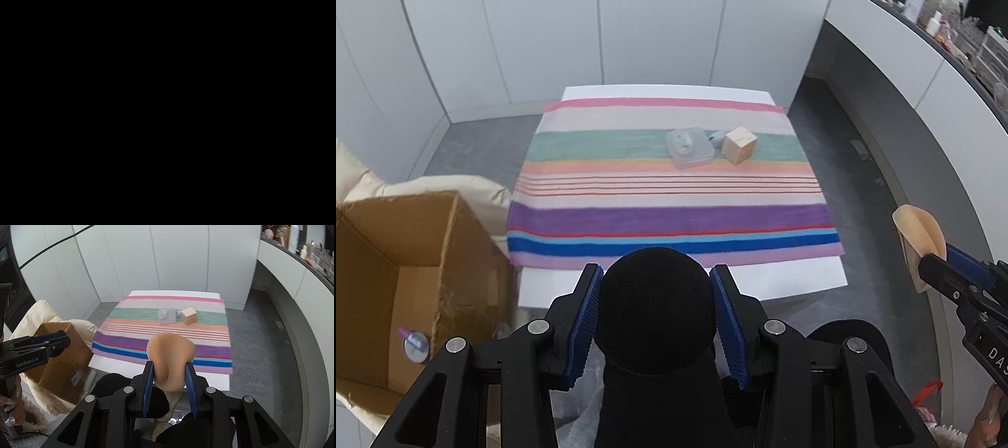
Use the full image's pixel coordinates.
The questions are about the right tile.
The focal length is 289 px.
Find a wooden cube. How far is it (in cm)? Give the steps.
Pixel: (739, 146)
Edge pixels: (725, 158), (751, 132)
Apparent span = √((751 − 725)² + (158 − 132)²) = 37 px
True span ≈ 7.2 cm
Distance = focal length × true span ÷ apparent span = 289 × 7.2 ÷ 37 = 56.2 cm
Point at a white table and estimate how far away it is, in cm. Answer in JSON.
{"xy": [769, 283], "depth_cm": 41.8}
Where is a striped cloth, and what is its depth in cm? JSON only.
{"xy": [656, 206], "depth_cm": 48.8}
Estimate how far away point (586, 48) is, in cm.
103.4
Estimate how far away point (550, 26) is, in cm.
93.5
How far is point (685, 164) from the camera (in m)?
0.525
